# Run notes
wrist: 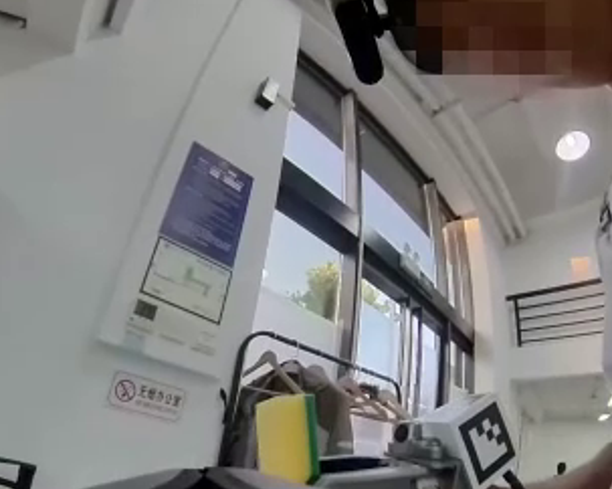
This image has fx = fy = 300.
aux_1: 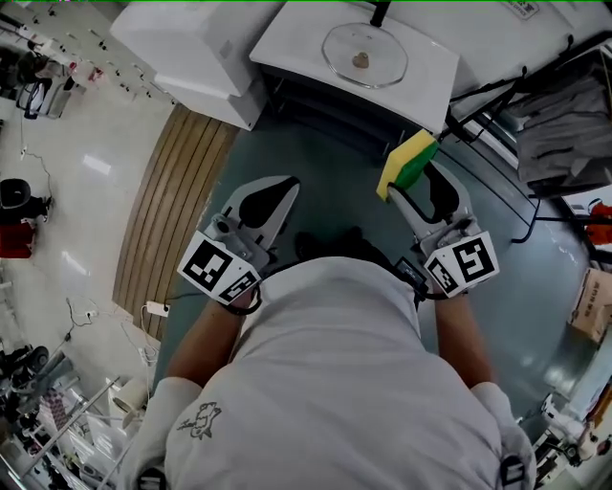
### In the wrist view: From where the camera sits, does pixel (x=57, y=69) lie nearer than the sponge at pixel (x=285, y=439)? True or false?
False.

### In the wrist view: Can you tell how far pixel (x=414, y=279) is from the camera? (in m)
2.81

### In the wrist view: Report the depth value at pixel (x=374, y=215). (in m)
2.97

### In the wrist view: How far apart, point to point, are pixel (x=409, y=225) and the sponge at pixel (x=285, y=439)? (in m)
3.60

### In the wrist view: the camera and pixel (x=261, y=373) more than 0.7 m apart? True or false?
True.

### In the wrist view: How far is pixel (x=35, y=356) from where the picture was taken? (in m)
0.56

